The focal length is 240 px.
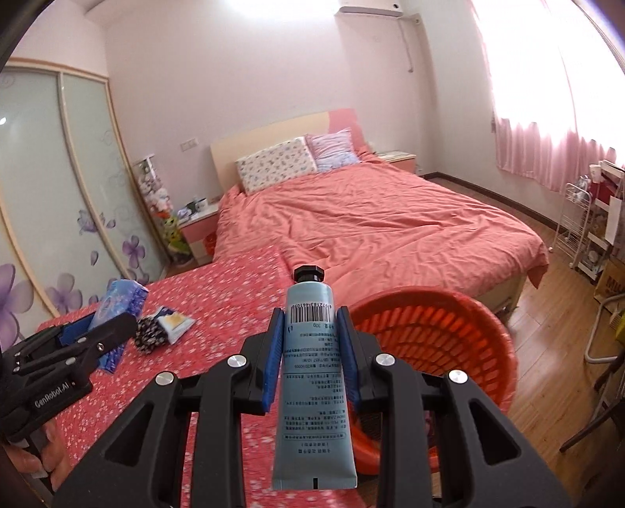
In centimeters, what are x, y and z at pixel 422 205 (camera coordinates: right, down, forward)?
(56.0, -25.0, 113.1)

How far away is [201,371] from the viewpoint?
0.278m

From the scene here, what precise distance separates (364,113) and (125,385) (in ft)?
8.952

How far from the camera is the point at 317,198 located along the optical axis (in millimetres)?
1542

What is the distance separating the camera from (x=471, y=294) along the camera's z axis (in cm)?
63.3

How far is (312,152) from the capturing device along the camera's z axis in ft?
6.792

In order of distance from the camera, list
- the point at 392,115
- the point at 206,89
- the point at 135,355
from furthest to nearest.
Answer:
the point at 392,115, the point at 206,89, the point at 135,355

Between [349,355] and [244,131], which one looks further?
[244,131]

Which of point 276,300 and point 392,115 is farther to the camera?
point 392,115

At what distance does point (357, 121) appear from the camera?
7.136 ft

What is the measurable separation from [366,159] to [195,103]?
1.693 metres

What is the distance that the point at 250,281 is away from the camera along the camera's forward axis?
17.41 inches

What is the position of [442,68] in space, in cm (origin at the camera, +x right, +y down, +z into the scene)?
(145.9, -208.4, 181.8)

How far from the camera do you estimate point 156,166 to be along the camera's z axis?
6.135 ft

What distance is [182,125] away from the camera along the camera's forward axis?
178.7 cm

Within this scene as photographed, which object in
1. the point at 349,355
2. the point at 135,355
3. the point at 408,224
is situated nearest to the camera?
the point at 349,355

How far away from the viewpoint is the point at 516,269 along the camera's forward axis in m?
0.681

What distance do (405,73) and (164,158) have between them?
108.20 inches

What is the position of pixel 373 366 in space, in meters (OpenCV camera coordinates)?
(0.021, 0.038, 0.074)

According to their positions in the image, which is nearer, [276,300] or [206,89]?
[276,300]

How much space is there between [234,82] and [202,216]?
129.8cm

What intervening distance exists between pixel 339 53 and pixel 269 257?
97.49 inches

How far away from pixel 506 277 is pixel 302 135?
201.2 cm
